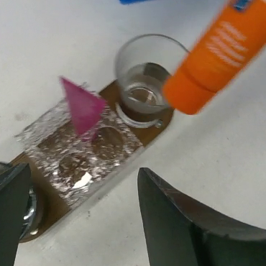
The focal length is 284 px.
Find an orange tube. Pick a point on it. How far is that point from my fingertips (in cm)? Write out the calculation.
Where the fingertips would meet: at (82, 172), depth ≈ 14.9 cm
Orange tube: at (237, 29), depth ≈ 13.2 cm
Ahead = object depth − fingertip depth = 13.2 − 14.9 = -1.7 cm
Right of the fingertips ≈ 7.4 cm
Down from the fingertips ≈ -6.9 cm
Total distance = √(ahead² + right² + down²) = √((-1.7)² + 7.4² + (-6.9)²) = 10.3 cm
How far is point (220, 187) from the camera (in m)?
0.393
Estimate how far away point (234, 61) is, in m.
0.141
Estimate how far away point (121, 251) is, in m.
0.375
